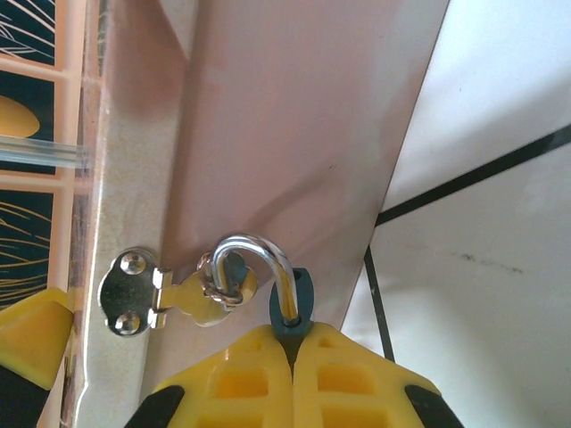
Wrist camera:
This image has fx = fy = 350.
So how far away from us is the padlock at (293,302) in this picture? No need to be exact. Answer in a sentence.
The padlock at (293,302) appears at a camera distance of 81 mm.
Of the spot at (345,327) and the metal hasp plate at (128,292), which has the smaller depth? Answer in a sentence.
Weighing the spot at (345,327) against the metal hasp plate at (128,292) for camera distance, the nearer is the metal hasp plate at (128,292).
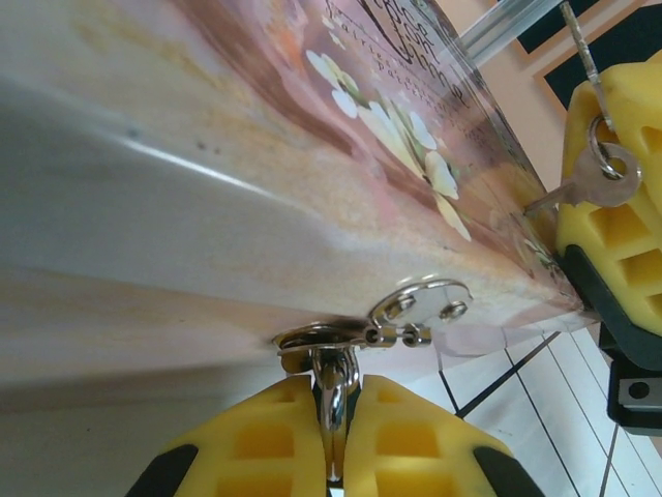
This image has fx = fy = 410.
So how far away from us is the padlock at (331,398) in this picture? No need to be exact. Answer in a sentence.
The padlock at (331,398) appears at a camera distance of 71 mm.
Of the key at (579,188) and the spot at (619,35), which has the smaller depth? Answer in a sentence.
Weighing the key at (579,188) against the spot at (619,35) for camera distance, the nearer is the key at (579,188).
